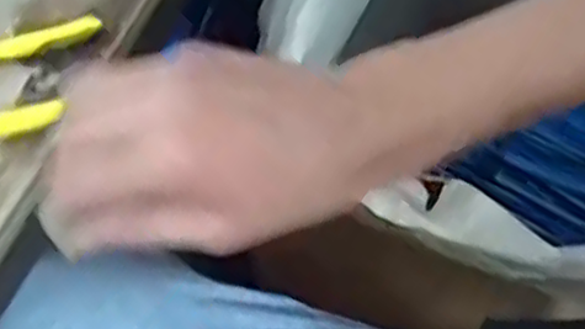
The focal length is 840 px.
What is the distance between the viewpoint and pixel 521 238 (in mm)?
470

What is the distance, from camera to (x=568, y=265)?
1.512ft

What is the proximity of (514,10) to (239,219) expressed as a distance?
0.462ft

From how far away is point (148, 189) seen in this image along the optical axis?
0.306m

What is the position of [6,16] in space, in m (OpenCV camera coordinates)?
(-0.157, -0.081, 0.452)

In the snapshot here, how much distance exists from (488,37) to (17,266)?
0.821 ft

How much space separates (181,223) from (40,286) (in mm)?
138

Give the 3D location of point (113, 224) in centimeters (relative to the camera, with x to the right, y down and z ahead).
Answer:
(-6.8, 2.3, 31.5)

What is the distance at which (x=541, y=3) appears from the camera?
347mm

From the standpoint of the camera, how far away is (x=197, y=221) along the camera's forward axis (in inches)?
12.49

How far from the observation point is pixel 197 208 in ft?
1.029

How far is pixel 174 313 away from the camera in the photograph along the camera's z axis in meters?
0.434

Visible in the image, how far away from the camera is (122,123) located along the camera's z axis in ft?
1.015

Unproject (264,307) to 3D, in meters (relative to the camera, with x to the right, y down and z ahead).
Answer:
(-0.016, 0.080, 0.468)

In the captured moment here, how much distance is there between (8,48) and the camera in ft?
1.399
